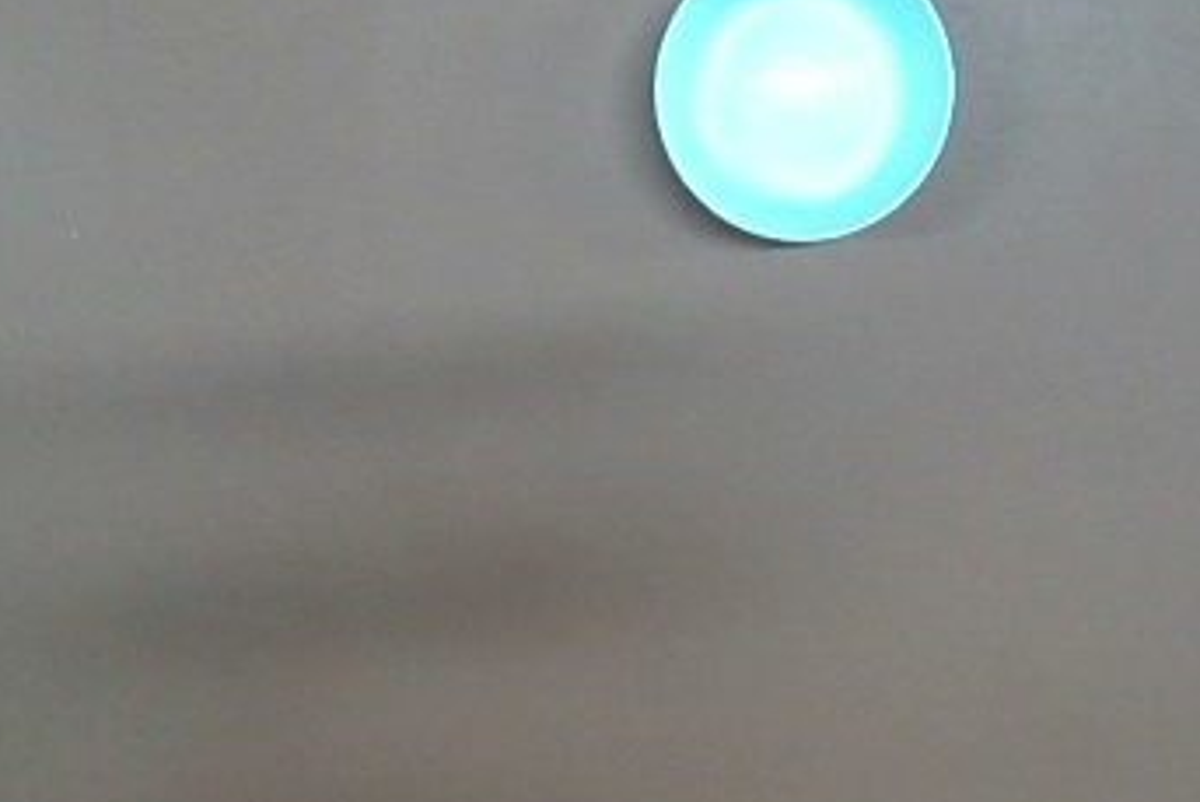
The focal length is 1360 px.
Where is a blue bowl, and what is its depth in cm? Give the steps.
Pixel: (802, 75)
Endpoints: (655, 89), (953, 89)
Apparent size = 953 - 655 = 298 px
True size ≈ 12.5 cm
Distance = focal length · true size / apparent size = 1360 · 12.5 / 298 = 57.0 cm
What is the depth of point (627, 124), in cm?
59.0
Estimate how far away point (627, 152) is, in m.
0.593
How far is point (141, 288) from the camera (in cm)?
61.0
